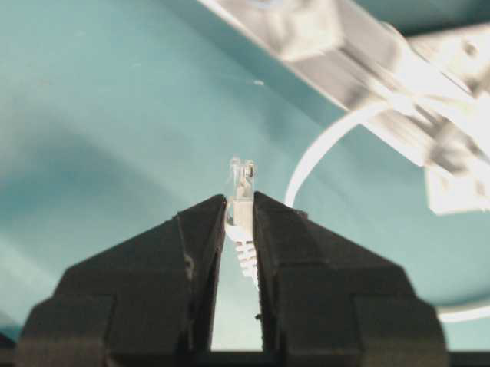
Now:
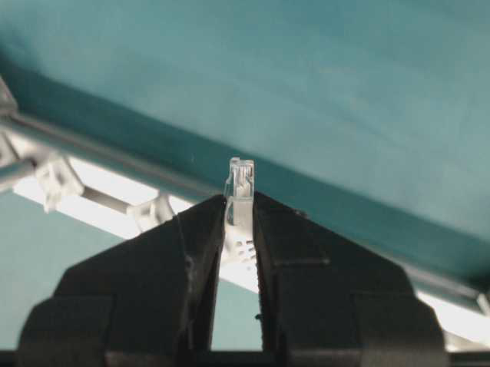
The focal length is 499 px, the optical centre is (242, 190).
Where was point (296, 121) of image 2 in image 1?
out of view
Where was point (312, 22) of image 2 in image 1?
out of view
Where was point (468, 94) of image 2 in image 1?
out of view
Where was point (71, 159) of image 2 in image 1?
out of view
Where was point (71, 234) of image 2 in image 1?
out of view
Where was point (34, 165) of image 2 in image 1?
out of view
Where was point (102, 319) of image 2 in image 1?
on the gripper
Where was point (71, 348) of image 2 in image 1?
on the gripper
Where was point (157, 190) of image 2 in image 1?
out of view
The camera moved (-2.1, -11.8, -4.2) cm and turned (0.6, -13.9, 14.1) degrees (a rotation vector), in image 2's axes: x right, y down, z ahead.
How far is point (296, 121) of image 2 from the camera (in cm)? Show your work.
Same point in image 1: out of view, so can't triangulate
Depth by eye ≈ 22.6 cm
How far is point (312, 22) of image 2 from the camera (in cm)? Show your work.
Same point in image 1: out of view, so can't triangulate
Depth by eye ≈ 21.2 cm
